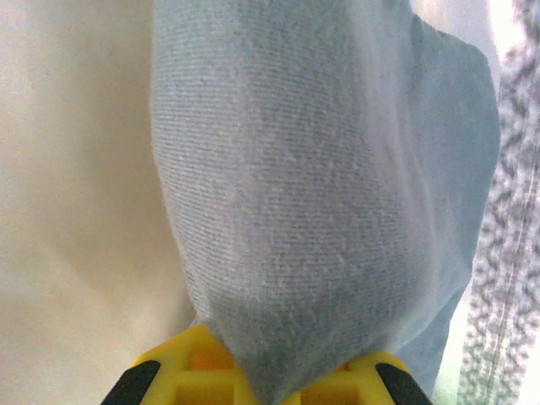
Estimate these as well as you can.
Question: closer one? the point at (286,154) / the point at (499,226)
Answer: point at (286,154)

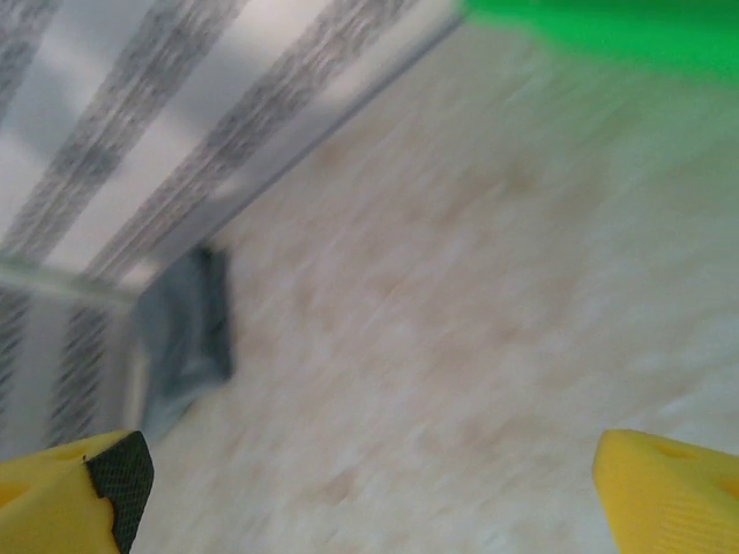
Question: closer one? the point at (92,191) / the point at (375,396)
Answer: point at (375,396)

